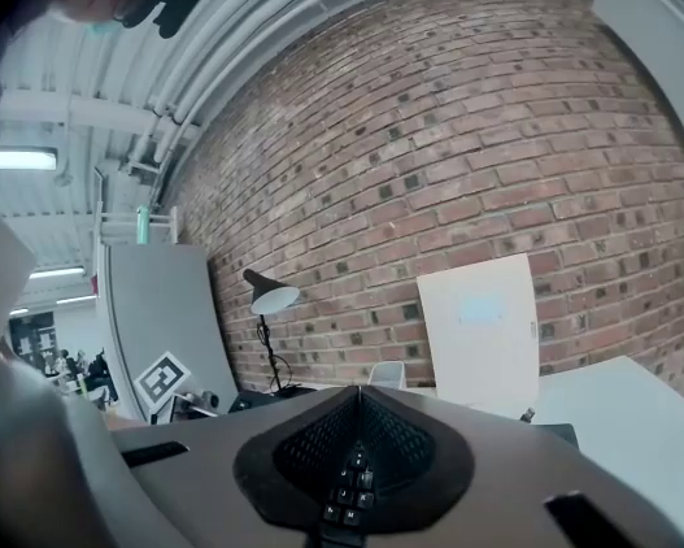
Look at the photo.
- Has point 370,192 got more than 1.3m of space between it and the camera?
- no
- which is nearer, point 475,153 or point 344,133
- point 475,153
- Point 313,156 closer than 0.9m to the lens?
- yes
- Tell me how much more distant point 371,187 is than point 505,253. [meters]
- approx. 0.178m
- the depth at point 340,175? [meters]
- approx. 0.617m
